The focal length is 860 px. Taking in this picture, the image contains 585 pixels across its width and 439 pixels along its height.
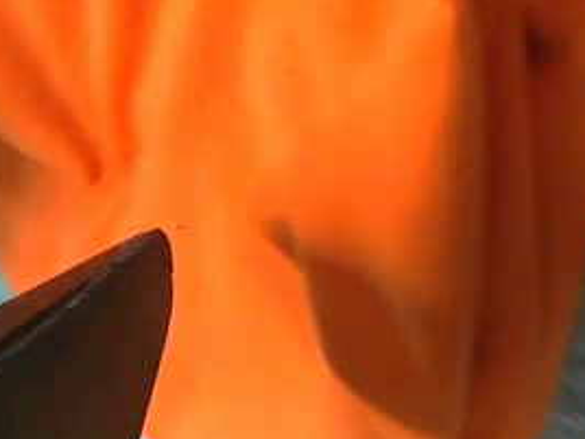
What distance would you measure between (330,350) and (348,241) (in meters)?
0.023

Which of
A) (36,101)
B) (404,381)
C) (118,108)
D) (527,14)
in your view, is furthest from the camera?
(36,101)

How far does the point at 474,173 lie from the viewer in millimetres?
114

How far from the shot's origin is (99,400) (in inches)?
4.87

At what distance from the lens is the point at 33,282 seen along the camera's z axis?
0.265m

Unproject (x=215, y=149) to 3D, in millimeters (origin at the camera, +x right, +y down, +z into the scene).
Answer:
(-14, -14, 168)

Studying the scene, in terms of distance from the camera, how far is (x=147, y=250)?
14.3 centimetres

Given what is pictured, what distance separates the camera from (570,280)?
0.456 feet

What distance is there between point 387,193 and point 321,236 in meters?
0.018

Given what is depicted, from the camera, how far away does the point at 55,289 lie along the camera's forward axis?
12.1 centimetres

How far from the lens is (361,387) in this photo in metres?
0.143

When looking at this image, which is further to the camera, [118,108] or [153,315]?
[118,108]

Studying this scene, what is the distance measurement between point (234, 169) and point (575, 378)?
0.078 meters

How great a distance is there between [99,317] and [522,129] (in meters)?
0.064

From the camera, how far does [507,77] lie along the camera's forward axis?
0.374 feet

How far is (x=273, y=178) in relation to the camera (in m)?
0.145

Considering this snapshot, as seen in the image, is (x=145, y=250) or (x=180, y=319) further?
(x=180, y=319)

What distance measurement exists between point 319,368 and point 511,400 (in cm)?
3.5

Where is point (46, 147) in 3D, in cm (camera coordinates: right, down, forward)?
(-5.9, -1.8, 21.7)

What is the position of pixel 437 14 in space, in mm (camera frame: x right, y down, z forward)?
(17, -25, 100)

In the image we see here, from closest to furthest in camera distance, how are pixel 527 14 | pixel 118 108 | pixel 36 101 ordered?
pixel 527 14 < pixel 118 108 < pixel 36 101

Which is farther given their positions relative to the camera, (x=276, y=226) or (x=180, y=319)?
(x=180, y=319)

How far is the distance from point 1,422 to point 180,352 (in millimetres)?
104
